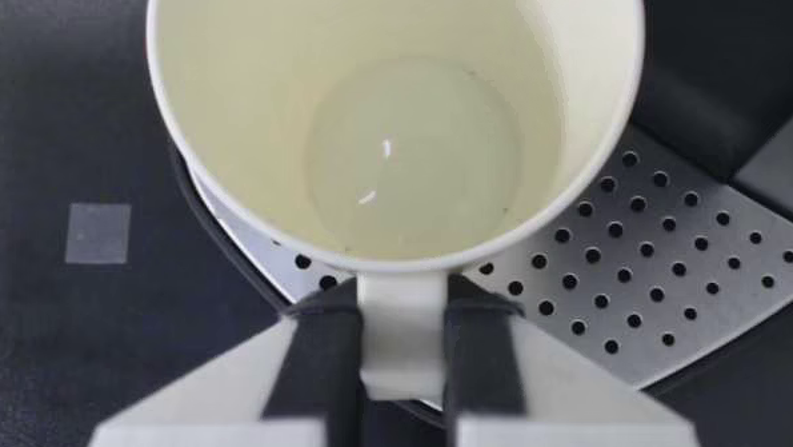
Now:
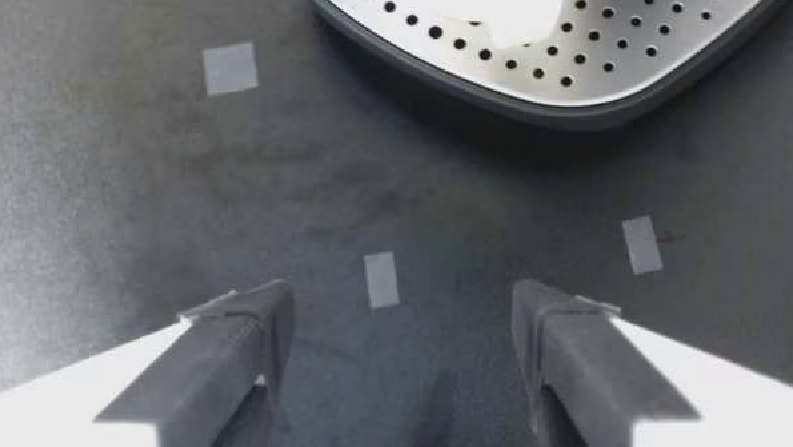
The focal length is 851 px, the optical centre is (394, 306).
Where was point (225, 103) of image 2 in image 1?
[84, 277]
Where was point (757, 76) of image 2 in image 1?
[728, 385]
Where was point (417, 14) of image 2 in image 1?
[312, 252]
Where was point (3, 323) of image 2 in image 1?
out of view
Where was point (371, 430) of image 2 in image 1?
out of view
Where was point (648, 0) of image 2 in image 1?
[602, 297]
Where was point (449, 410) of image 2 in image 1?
out of view
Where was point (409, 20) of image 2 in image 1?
[302, 256]
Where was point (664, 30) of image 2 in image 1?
[612, 342]
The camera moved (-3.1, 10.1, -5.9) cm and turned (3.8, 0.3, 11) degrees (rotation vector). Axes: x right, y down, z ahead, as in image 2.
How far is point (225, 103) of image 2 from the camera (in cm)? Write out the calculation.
Same point in image 1: (84, 277)
Lens distortion: small
Without the rotation = (84, 277) rotated by (-3.8, -0.3, -11) degrees = (84, 393)
Shift in y = 393 − 103 = 290 px
Pixels from centre = 393 − 306 = 87 px
Depth = (focal length × move down − pixels from centre × move ahead) / shift = (851 × 10.1 − 87 × (-5.9)) / 290 = (8595.1 − (-513.3)) / 290 = 9108.4 / 290 = 31.4 cm
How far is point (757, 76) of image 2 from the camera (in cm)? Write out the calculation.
Same point in image 1: (728, 385)
Lens distortion: small
Without the rotation = (728, 385) rotated by (-3.8, -0.3, -11) degrees = (739, 376)
Shift in y = 376 − 76 = 300 px
Pixels from centre = 376 − 306 = 70 px
Depth = (focal length × move down − pixels from centre × move ahead) / shift = (851 × 10.1 − 70 × (-5.9)) / 300 = (8595.1 − (-413)) / 300 = 9008.1 / 300 = 30.0 cm
